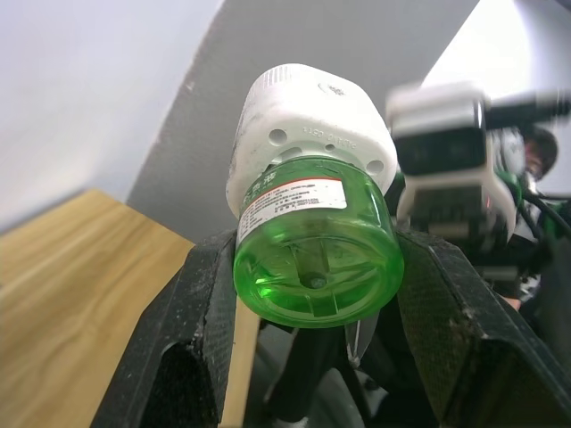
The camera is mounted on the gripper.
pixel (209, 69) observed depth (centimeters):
67.7
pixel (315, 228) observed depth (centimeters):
7.9
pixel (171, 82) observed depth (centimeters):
63.2
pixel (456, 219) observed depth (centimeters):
17.6
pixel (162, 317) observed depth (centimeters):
6.3
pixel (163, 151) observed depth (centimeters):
74.8
